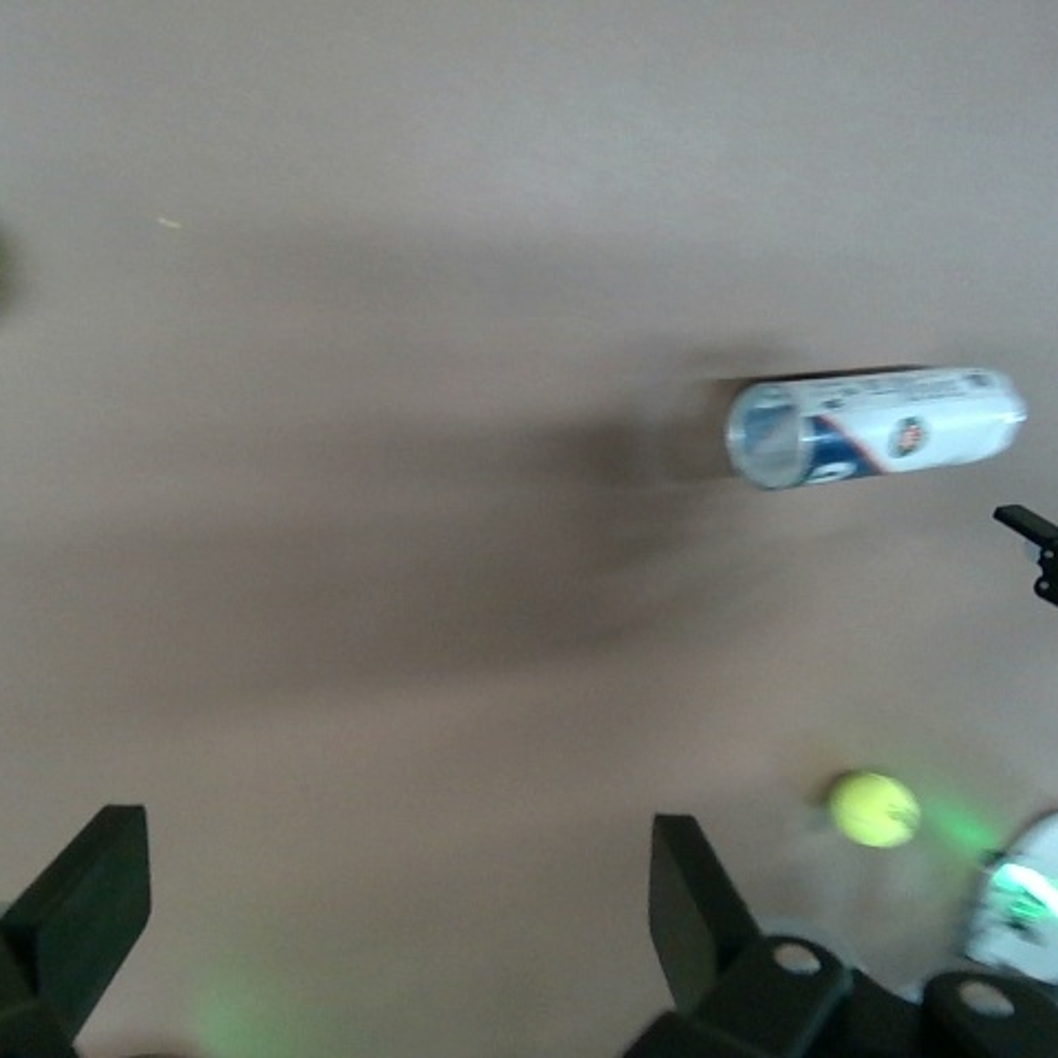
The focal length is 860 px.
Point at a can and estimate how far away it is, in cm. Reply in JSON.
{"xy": [836, 428], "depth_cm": 54.2}
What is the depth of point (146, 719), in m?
0.538
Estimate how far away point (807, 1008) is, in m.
0.095
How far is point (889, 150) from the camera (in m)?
0.588
